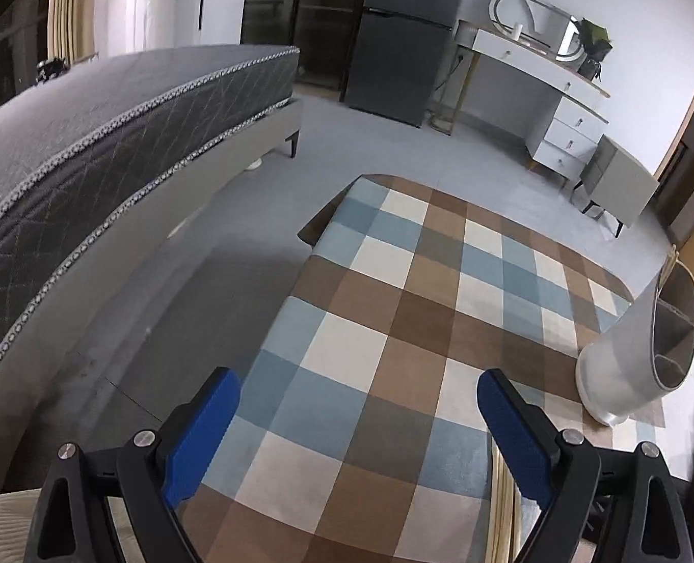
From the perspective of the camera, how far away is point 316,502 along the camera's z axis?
188 millimetres

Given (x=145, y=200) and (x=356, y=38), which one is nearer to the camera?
(x=145, y=200)

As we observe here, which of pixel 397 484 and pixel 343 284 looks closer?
pixel 397 484

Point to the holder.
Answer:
(628,349)

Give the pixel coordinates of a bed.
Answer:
(77,145)

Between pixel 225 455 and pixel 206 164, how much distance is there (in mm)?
669

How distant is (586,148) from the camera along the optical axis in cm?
131.8

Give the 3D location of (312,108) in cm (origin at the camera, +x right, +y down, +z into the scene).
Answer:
(-19.9, -97.7, 157.1)

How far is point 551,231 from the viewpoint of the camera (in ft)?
3.914

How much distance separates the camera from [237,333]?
25.39 inches

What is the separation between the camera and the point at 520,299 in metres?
0.360

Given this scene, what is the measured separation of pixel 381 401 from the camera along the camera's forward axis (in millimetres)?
251

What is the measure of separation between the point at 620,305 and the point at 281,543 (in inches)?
23.90

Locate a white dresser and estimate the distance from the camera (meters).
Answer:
(561, 110), 1.242 meters

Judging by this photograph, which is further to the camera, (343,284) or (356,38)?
(356,38)

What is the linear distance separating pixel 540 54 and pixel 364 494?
1.896 m

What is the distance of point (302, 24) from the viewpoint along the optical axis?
1.400m

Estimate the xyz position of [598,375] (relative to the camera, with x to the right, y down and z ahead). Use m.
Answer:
(0.271, 0.100, 0.247)

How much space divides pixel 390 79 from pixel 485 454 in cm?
176.7

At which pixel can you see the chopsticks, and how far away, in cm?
[502,491], 20.2 cm

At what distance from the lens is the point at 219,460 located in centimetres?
19.5
